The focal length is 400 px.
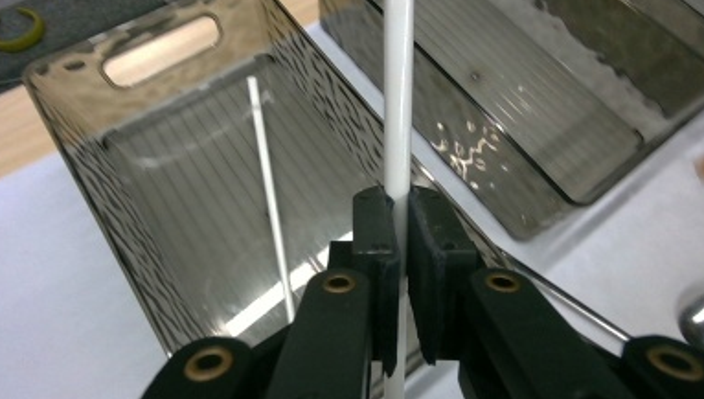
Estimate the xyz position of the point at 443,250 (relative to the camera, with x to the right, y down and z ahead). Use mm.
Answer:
(17, 10, 74)

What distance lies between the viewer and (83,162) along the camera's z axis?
0.776 ft

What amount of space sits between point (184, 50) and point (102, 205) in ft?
0.430

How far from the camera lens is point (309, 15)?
36.8 centimetres

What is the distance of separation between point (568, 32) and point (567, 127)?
0.080 metres

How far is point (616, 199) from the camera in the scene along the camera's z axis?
0.966 feet

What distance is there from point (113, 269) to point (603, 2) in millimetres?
392

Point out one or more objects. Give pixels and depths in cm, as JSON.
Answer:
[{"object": "white chopstick", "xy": [397, 81], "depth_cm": 8.3}]

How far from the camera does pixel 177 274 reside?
0.868 feet

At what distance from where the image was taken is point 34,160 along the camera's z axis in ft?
1.051

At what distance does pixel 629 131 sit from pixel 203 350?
14.36 inches

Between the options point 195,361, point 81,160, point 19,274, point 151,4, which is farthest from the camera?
point 151,4

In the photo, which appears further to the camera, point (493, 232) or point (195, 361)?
point (493, 232)

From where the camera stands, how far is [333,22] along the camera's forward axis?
0.325 metres

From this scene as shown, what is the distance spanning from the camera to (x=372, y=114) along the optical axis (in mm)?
232

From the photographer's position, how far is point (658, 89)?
282mm

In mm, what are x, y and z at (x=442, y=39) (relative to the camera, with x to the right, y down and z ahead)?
(80, -142, 348)

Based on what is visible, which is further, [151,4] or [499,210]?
[151,4]
